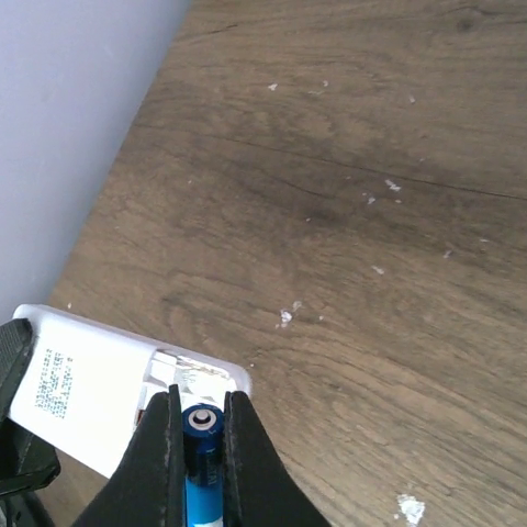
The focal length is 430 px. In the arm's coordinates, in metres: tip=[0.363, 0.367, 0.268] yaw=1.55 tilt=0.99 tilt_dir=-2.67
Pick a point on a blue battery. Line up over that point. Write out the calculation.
Blue battery: pixel (203, 419)
Going straight down, the gripper lands at: (222, 418)
Offset right in the picture ≈ 0.002 m
Offset up in the picture ≈ -0.001 m
Picture right, in the arm's axes = (cos(yaw), sin(yaw)) = (cos(1.55), sin(1.55)) = (0.021, 1.000)
Picture up, in the arm's axes = (-sin(yaw), cos(yaw)) = (-1.000, 0.021)
Move = offset right × picture right + offset up × picture up = 0.002 × (0.021, 1.000) + (-0.001) × (-1.000, 0.021) = (0.001, 0.002) m
Target = tip + move = (0.363, 0.367) + (0.001, 0.002) = (0.364, 0.369) m
Distance to move = √(0.001² + 0.002²) = 0.002 m
Lined up already (within 0.02 m)? 0.002 < 0.02, so yes
